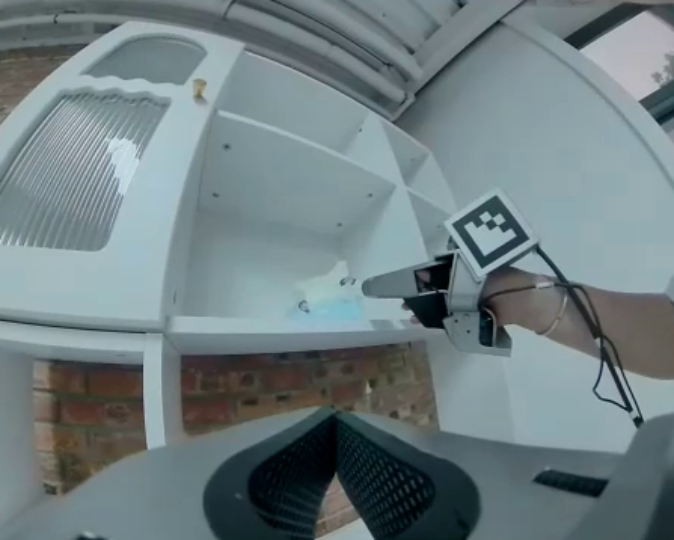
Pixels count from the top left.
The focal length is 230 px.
Prompt: How far is point (127,287) from where the picture was taken? A rough figure will do.
Response: Point (127,287) sits about 14 cm away.

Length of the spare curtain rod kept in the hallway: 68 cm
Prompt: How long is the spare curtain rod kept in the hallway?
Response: 68 cm

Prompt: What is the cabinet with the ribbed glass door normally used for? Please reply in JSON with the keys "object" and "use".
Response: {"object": "cabinet", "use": "storing household items"}

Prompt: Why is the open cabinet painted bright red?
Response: It isn't red; it's white.

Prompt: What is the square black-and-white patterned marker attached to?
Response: The marker is on top of the gripper device at the person's hand.

